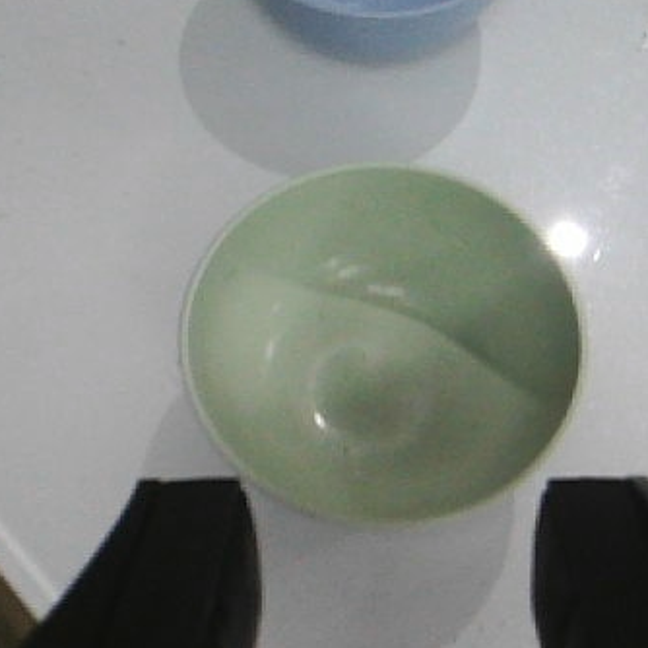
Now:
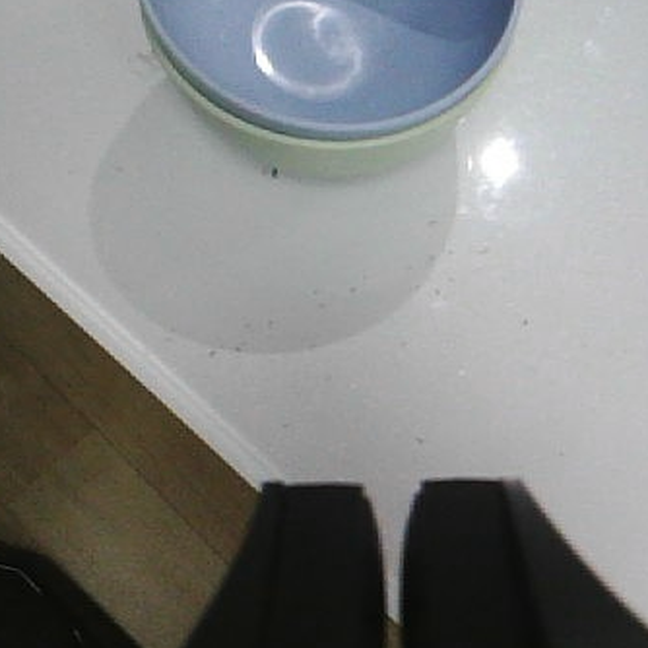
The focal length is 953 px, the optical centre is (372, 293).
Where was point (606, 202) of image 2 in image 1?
out of view
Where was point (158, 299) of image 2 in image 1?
out of view
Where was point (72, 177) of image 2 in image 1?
[96, 505]
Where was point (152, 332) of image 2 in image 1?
out of view
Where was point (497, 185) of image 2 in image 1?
hidden
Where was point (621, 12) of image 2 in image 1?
out of view
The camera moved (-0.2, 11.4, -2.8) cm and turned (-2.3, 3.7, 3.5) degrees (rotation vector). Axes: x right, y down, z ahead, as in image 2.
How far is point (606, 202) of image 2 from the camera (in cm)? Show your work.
Match in image 1: out of view, so can't triangulate
Depth by eye ≈ 38.3 cm
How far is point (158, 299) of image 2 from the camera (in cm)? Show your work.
Match in image 1: out of view, so can't triangulate
Depth by eye ≈ 35.3 cm
